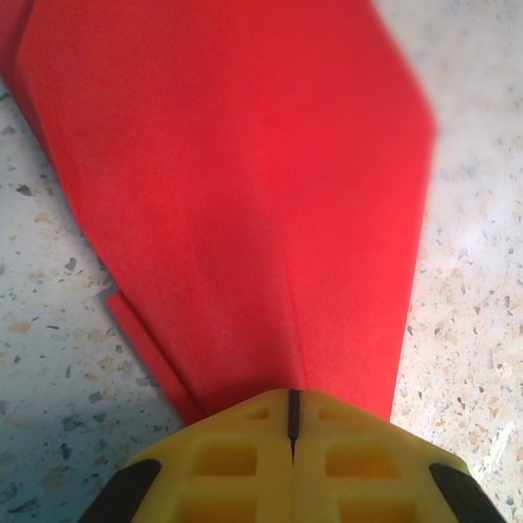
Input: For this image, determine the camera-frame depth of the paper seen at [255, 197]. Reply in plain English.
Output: Along the camera's viewing axis, the paper seen at [255, 197] is 97 millimeters out.
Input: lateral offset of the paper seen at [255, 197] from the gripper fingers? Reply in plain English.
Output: The TCP must translate sideways to align with the paper seen at [255, 197], by 9 millimeters to the left.
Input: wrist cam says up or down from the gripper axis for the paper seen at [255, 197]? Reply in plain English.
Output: From the wrist cam's viewpoint, getting the tool on the paper seen at [255, 197] means going up.
